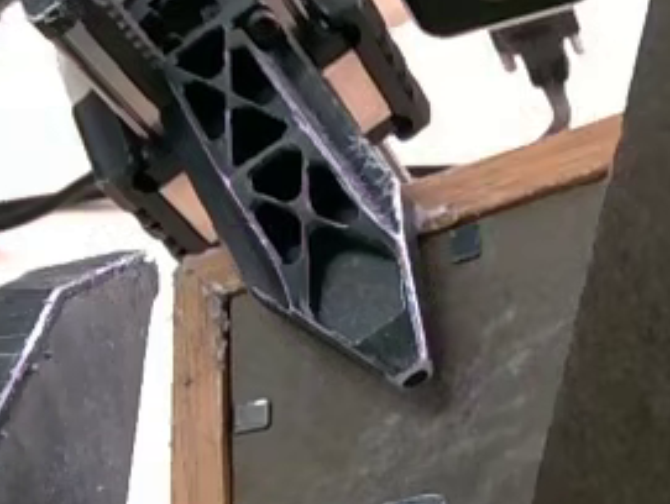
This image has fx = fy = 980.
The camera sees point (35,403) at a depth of seven centimetres.
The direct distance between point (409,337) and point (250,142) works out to five centimetres.
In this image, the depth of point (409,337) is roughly thirteen centimetres.
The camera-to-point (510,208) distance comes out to fifteen centimetres.
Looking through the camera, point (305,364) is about fourteen centimetres away.
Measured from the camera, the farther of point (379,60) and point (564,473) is point (379,60).
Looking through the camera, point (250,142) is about sixteen centimetres away.
